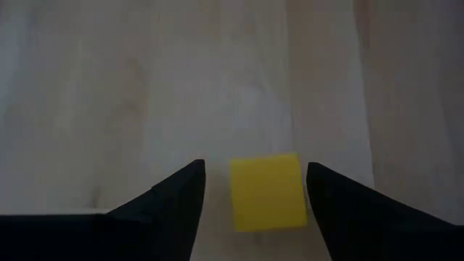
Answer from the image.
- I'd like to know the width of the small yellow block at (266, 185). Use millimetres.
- 29 millimetres
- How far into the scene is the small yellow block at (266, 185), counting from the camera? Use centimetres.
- 9.5 centimetres
